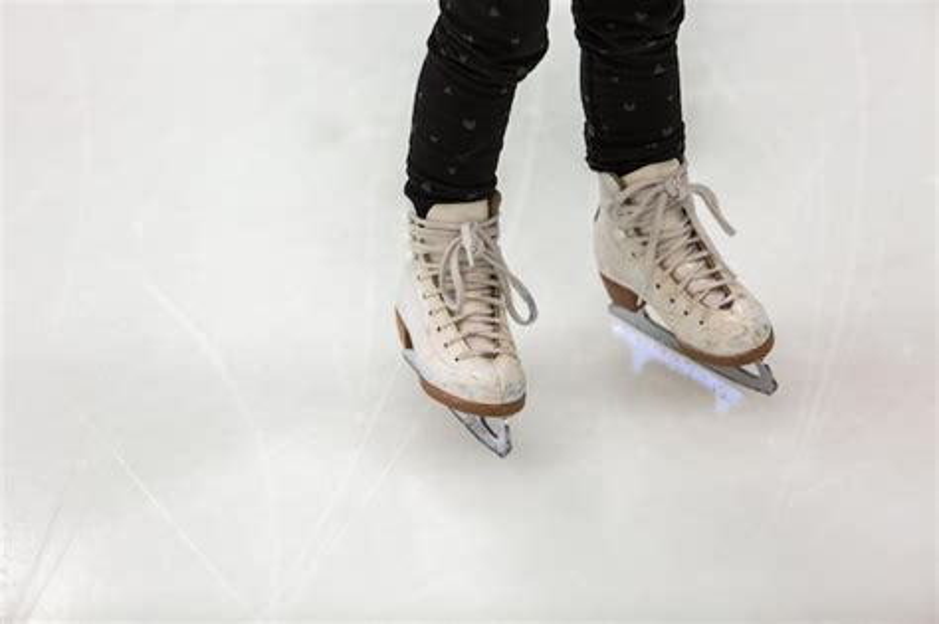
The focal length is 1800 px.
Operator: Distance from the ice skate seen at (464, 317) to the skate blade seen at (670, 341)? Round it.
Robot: 1 foot
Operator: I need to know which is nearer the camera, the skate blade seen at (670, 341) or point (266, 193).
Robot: the skate blade seen at (670, 341)
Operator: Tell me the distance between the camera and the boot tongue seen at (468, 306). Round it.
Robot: 6 feet
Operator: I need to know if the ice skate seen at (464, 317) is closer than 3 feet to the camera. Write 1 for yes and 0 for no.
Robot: 0
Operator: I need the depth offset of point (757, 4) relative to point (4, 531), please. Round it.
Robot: 3 feet
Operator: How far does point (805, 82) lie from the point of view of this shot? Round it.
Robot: 8 feet
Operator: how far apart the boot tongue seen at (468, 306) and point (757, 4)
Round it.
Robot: 3 feet
